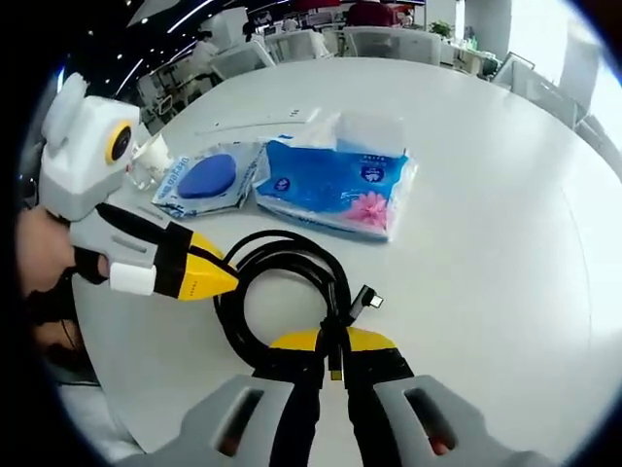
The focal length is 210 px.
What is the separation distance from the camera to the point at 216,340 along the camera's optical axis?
0.500ft

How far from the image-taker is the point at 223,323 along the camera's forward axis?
15.1cm

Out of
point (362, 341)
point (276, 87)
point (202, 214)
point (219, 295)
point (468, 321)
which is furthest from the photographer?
point (276, 87)

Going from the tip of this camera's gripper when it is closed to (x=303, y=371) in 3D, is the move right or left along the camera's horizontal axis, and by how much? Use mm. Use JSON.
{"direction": "left", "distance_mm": 20}

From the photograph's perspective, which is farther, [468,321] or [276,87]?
[276,87]

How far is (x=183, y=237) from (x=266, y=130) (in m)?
0.259

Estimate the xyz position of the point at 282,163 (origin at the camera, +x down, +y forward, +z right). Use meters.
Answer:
(-0.072, 0.189, -0.043)

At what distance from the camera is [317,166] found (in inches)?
7.00

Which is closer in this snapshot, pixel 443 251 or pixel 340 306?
pixel 340 306

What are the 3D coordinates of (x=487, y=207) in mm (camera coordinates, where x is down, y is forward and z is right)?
(-34, 178, 182)

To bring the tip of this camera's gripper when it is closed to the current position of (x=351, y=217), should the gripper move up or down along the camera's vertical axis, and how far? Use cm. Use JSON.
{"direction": "up", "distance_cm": 7.2}

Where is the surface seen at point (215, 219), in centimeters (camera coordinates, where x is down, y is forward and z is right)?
(-2.2, 22.4, -13.5)

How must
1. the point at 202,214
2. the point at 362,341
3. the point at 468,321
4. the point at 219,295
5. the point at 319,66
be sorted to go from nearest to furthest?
the point at 362,341 → the point at 468,321 → the point at 219,295 → the point at 202,214 → the point at 319,66

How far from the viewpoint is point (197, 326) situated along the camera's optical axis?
0.160 meters

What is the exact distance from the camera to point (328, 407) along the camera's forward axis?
0.116 meters

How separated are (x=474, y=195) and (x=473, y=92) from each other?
1.480 feet

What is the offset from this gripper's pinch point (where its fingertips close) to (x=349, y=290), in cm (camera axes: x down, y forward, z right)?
(-1.6, 2.3, 0.6)

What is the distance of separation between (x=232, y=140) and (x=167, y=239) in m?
0.275

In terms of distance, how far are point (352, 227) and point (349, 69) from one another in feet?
1.921

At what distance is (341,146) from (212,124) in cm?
43.4

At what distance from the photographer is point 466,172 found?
0.206 m

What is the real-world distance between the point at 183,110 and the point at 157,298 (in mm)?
909

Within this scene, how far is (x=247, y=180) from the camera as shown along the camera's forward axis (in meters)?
0.236

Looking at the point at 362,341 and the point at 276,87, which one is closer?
the point at 362,341

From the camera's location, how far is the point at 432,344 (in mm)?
128

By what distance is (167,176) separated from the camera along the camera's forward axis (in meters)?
0.270

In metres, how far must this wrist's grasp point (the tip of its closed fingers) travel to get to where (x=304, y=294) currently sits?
0.048
